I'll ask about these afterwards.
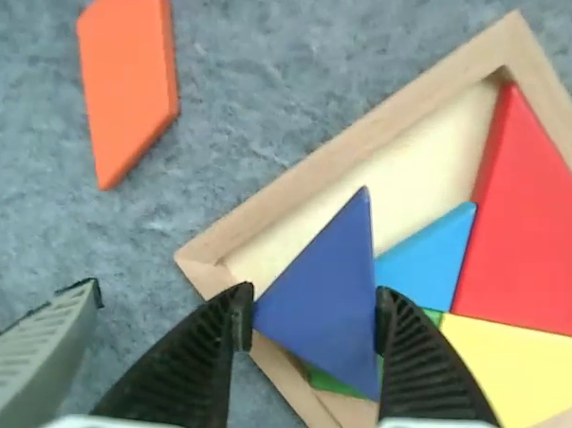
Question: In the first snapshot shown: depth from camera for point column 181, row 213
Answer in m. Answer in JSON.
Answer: {"estimate_m": 0.14}

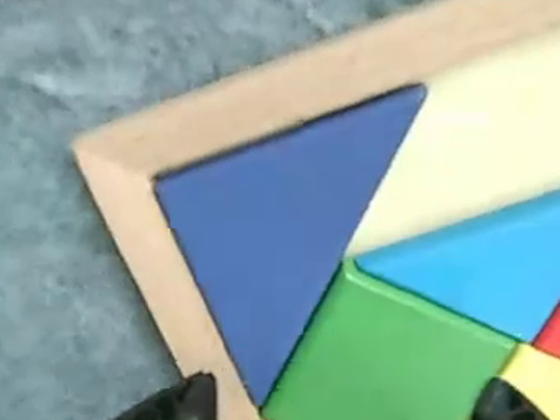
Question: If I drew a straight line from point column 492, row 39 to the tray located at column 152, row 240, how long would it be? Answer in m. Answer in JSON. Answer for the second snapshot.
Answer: {"estimate_m": 0.06}

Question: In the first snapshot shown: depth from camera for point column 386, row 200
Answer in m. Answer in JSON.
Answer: {"estimate_m": 0.13}

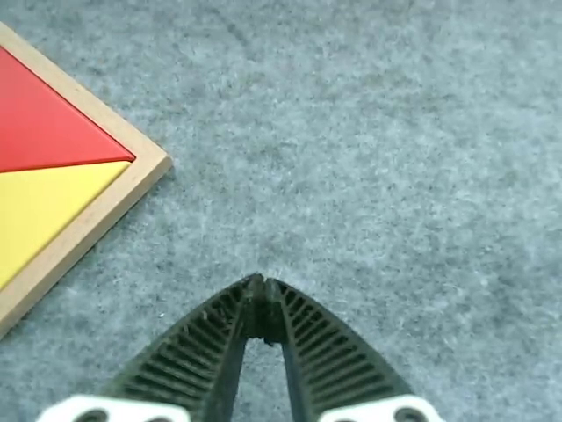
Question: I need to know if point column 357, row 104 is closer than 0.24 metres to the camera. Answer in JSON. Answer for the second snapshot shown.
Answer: {"estimate": true}

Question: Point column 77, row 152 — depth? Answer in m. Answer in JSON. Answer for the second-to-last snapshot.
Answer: {"estimate_m": 0.12}

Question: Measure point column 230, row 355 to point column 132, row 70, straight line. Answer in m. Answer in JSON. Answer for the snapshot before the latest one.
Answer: {"estimate_m": 0.05}

